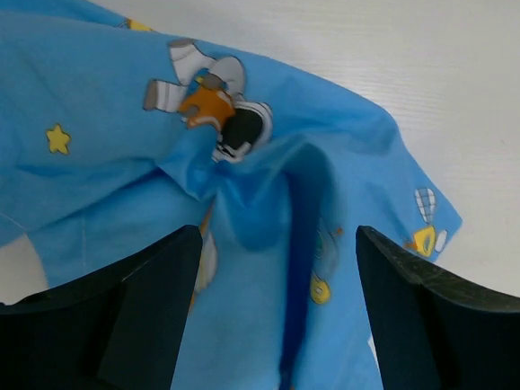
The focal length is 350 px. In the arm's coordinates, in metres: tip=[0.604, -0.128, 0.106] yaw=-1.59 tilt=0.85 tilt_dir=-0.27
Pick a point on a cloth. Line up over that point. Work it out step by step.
Cloth: pixel (140, 134)
Going straight down, the gripper lands at: (255, 216)
Gap right in the image ≈ -0.059 m
Gap up in the image ≈ 0.045 m
Image right, in the arm's axes = (cos(yaw), sin(yaw)) = (cos(-1.59), sin(-1.59)) = (-0.019, -1.000)
Image up, in the arm's axes = (-sin(yaw), cos(yaw)) = (1.000, -0.019)
Move = gap right · image right + gap up · image up = -0.059 · (-0.019, -1.000) + 0.045 · (1.000, -0.019) = (0.046, 0.058) m
New position = tip + move = (0.604, -0.128) + (0.046, 0.058) = (0.650, -0.070) m
Length of the move = √(0.046² + 0.058²) = 0.074 m
Lined up to begin with (within 0.02 m)? 0.074 ≥ 0.02, so no
